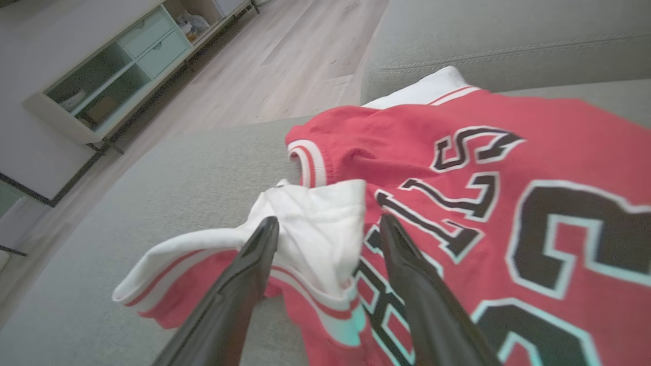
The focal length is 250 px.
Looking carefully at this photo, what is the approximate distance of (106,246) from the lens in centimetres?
29.5

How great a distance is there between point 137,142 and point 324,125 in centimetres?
190.4

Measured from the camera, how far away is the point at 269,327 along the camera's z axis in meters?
0.15

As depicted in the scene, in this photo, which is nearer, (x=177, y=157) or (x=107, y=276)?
(x=107, y=276)

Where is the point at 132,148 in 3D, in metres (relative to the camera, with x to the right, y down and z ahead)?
(-1.248, -0.361, 1.592)

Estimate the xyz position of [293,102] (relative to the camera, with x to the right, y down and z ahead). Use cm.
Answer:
(-14.4, -45.1, 111.0)

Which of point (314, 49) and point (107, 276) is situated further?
point (314, 49)

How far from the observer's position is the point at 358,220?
10.4 centimetres

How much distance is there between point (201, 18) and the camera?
2.07 meters

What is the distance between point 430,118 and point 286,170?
132mm

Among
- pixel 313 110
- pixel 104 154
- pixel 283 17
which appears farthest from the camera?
pixel 283 17

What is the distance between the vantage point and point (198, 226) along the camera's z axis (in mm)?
237

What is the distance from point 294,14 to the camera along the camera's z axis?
1.90 metres

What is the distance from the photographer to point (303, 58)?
134.5 centimetres

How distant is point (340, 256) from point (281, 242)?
26 mm

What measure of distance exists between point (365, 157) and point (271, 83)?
1.33 meters

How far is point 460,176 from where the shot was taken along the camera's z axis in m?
0.15

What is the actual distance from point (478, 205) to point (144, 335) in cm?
24.7

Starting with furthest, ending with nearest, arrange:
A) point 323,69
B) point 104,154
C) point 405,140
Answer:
point 104,154
point 323,69
point 405,140

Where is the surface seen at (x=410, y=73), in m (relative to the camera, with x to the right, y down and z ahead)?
(0.121, -0.185, 0.354)

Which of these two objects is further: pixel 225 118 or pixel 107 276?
pixel 225 118

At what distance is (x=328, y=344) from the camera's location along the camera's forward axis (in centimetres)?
10.1

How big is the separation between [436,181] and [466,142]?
28 mm
